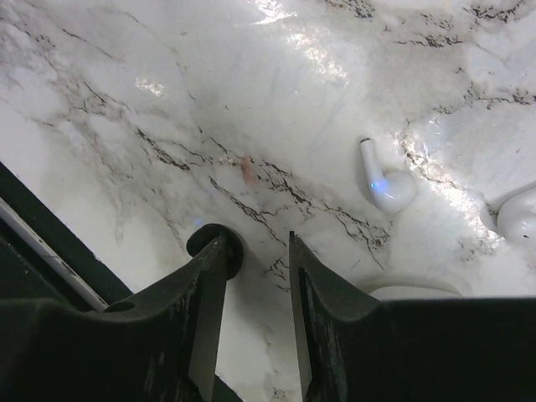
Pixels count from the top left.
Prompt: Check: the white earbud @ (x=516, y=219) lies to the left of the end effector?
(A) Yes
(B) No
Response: B

